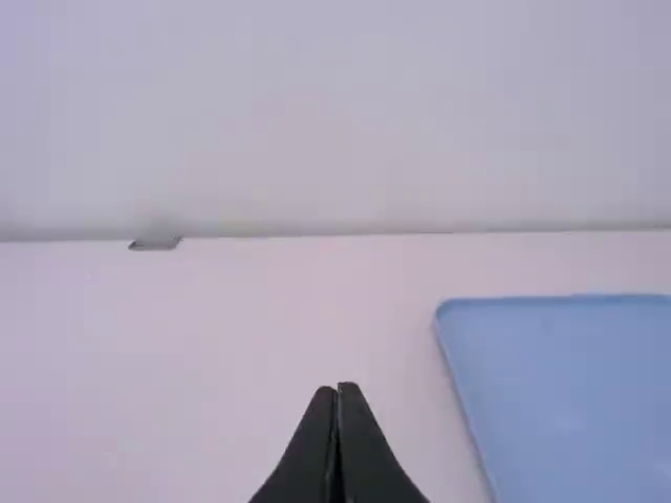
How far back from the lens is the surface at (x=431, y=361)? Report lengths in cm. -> 37.7cm
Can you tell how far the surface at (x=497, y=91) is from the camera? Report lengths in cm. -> 51.6cm
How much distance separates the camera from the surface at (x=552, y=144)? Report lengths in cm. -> 55.0cm
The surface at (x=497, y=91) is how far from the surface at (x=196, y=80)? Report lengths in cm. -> 37.7cm
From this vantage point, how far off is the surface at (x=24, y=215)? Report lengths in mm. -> 590mm
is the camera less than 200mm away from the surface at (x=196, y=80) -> No
